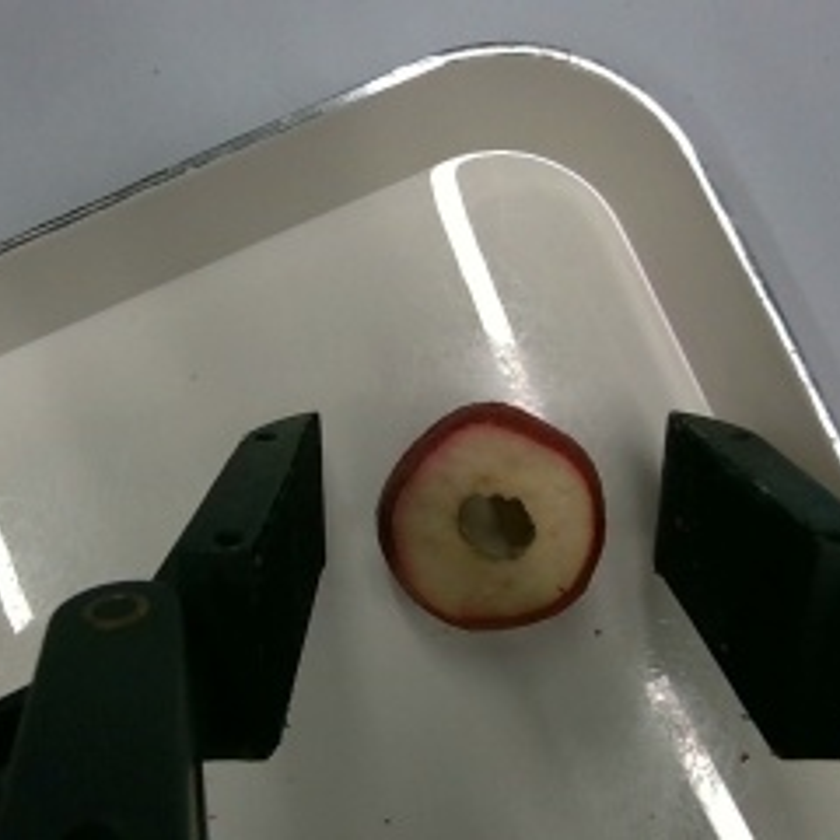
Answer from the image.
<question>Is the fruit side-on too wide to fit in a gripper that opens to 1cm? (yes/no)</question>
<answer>yes</answer>
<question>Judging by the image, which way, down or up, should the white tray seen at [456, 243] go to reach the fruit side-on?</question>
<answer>down</answer>
